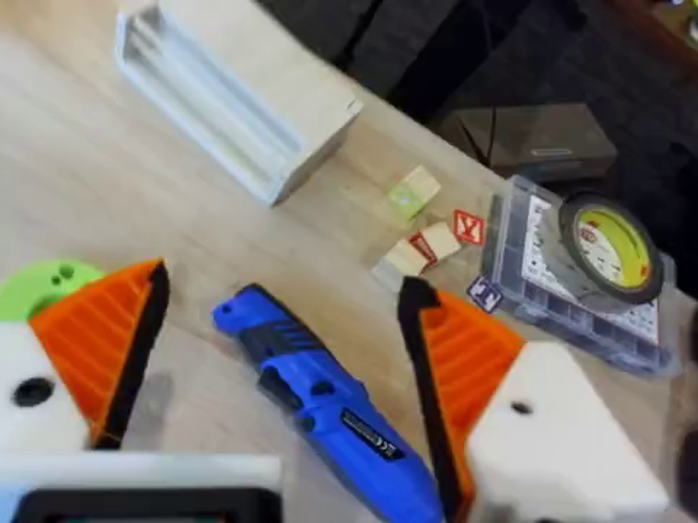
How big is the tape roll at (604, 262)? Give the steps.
Actual span ≈ 10.6 cm
Edge pixels: (565, 199), (633, 305)
Span in pixels = √((633 - 565)² + (305 - 199)²) = 126 px
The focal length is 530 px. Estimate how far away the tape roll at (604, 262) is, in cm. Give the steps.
Depth = focal length · actual span / span in pixels = 530 · 10.6 / 126 = 44.6 cm
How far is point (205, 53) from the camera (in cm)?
42.6
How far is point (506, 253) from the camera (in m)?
0.467
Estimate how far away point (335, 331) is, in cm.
42.1
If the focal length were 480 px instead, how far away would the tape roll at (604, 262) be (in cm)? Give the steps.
Depth = focal length · actual span / span in pixels = 480 · 10.6 / 126 = 40.4 cm
